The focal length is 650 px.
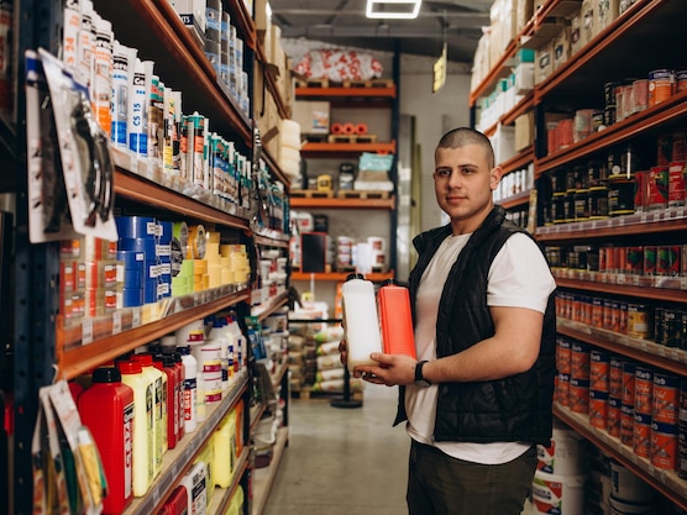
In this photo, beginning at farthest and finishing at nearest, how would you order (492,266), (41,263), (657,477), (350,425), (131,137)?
(350,425)
(657,477)
(492,266)
(131,137)
(41,263)

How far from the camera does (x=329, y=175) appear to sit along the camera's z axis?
846cm

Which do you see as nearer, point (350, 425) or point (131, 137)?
point (131, 137)

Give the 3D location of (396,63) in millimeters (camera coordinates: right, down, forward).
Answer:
(748, -2769, 9239)

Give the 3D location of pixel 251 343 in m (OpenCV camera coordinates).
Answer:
(-0.48, 0.45, 3.35)

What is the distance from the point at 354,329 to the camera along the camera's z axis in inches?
86.7

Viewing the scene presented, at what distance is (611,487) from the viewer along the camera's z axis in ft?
11.2

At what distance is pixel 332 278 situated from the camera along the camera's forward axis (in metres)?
8.31

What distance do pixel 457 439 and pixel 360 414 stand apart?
4.49 m

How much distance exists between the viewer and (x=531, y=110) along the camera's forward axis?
15.3ft

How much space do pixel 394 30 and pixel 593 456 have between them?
669cm

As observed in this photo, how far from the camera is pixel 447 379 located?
6.73 ft

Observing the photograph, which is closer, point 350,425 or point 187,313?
point 187,313

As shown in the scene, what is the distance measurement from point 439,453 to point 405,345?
0.38m

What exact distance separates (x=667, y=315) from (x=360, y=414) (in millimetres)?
4133

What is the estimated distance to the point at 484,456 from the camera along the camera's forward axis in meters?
2.09

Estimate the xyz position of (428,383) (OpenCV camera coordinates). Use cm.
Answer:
(28, 42, 214)

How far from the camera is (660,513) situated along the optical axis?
3.25 metres

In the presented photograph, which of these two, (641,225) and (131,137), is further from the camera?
(641,225)

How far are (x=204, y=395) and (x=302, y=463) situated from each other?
2661mm

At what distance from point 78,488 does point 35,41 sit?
30.6 inches

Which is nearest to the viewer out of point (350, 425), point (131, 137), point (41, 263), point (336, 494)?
point (41, 263)

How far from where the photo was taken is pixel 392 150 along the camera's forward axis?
860cm
